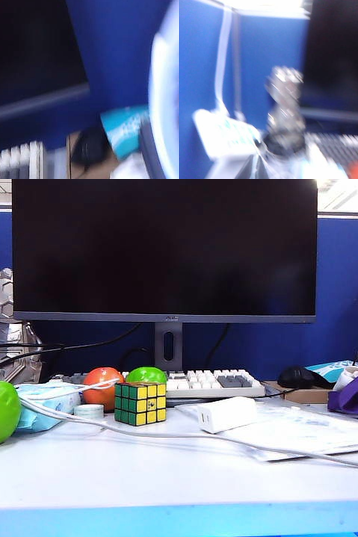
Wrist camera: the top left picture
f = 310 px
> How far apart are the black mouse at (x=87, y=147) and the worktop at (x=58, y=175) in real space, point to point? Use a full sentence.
The black mouse at (x=87, y=147) and the worktop at (x=58, y=175) are 3.0 inches apart.
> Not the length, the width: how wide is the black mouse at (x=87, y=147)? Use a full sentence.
To grasp the black mouse at (x=87, y=147), the gripper must open about 3.1 inches.
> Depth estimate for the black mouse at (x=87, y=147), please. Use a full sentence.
The distance between the lens and the black mouse at (x=87, y=147) is 23.7 inches.
